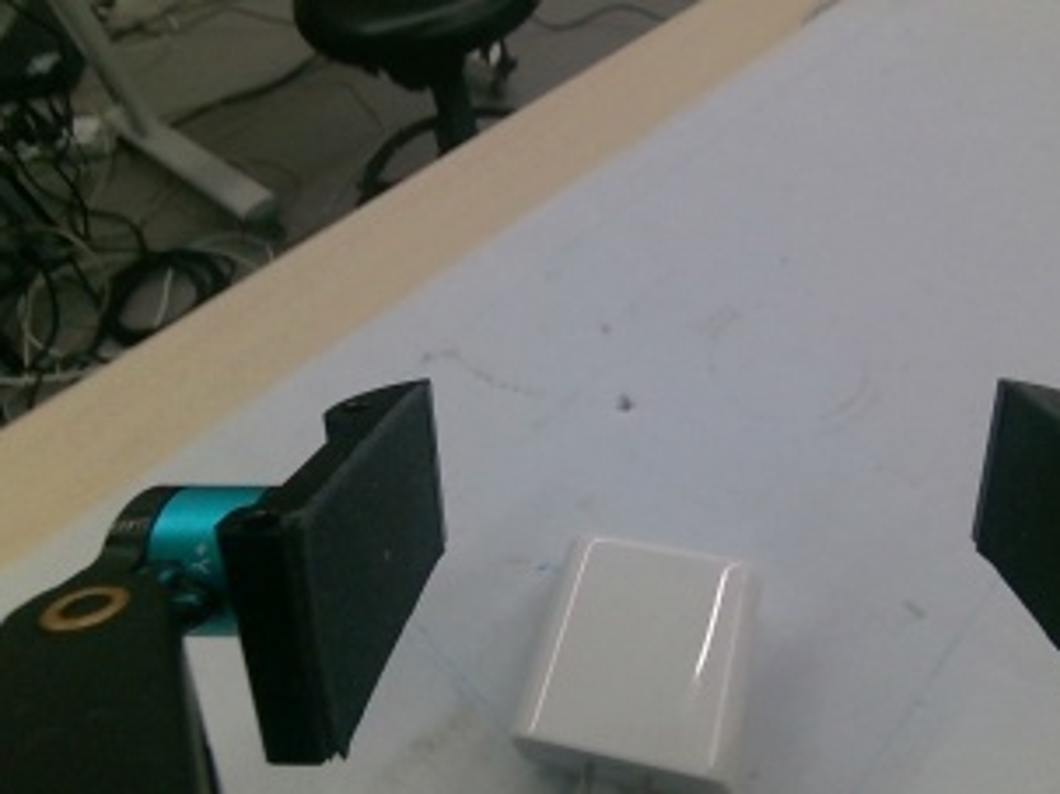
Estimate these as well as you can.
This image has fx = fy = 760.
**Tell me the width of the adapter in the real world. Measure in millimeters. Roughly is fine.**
44

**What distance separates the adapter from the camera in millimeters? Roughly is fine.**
159

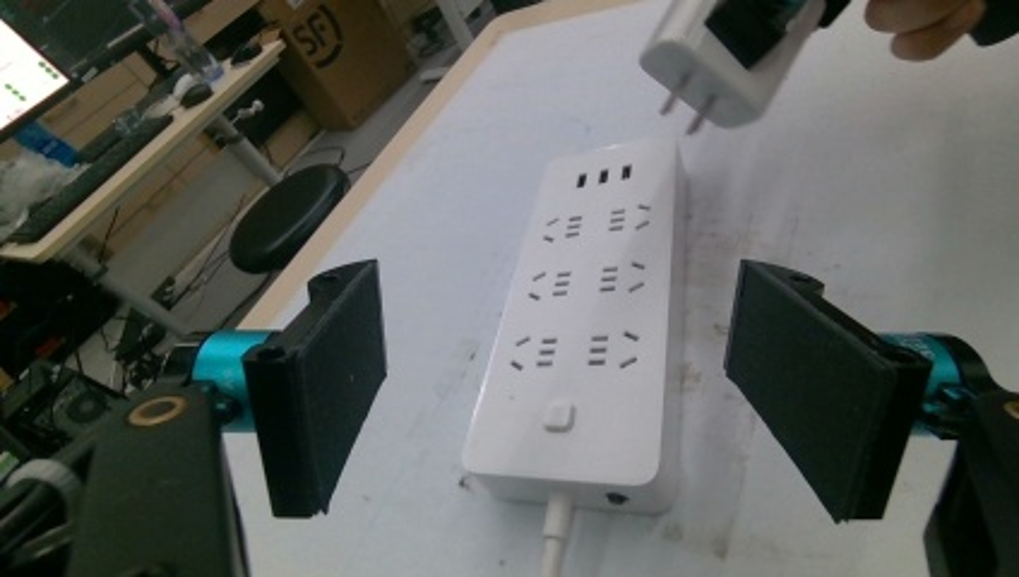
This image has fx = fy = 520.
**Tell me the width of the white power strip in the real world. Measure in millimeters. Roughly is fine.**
87

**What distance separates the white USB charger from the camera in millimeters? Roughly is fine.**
176

